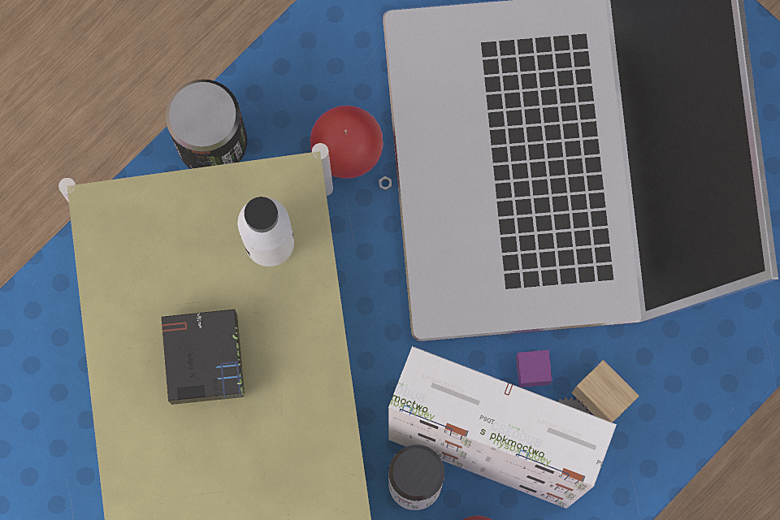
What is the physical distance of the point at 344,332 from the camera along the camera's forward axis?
6.204ft

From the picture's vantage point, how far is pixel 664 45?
200.9 centimetres

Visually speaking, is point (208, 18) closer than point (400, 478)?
No

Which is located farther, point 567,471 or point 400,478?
point 400,478

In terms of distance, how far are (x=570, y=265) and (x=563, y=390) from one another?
128 millimetres

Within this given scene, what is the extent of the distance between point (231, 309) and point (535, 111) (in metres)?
0.420

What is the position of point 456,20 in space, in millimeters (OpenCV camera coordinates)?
(69, -251, 2102)

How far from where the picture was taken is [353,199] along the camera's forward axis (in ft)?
6.816

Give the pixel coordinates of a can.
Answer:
[416,477]

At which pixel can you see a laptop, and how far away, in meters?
[574, 162], 2.072 meters

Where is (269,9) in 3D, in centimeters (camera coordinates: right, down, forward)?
(-18.5, -38.3, 306.7)

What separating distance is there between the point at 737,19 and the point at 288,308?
506 millimetres

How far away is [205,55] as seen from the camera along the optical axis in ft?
10.015

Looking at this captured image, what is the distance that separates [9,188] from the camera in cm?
301.3

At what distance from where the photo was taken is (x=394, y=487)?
189.0 cm

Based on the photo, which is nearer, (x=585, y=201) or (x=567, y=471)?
(x=567, y=471)

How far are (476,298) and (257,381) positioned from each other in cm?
27.8

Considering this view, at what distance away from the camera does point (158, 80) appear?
119.90 inches

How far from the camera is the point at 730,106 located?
191.1cm
